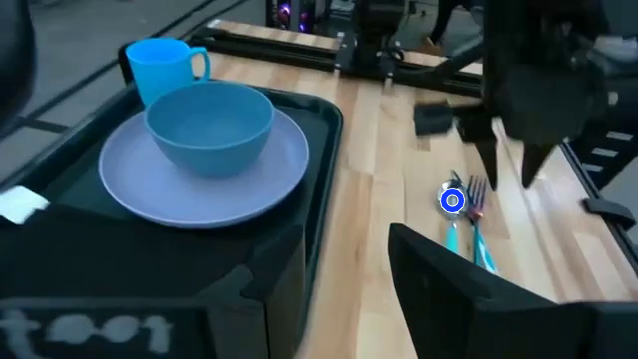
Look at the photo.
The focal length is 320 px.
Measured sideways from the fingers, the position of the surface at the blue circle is 155 millimeters right.
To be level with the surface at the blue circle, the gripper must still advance 279 millimeters.
